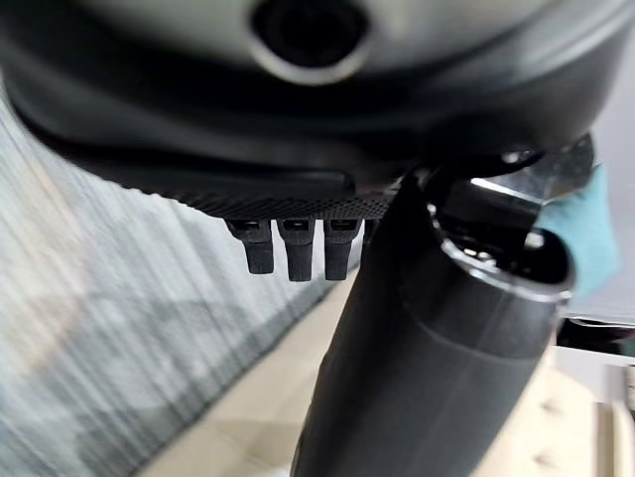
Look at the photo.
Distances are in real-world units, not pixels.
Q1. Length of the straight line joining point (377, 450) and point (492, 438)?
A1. roughly 1.2 in

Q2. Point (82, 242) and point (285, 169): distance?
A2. roughly 25.2 in

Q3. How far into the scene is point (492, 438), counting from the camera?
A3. roughly 3.0 in

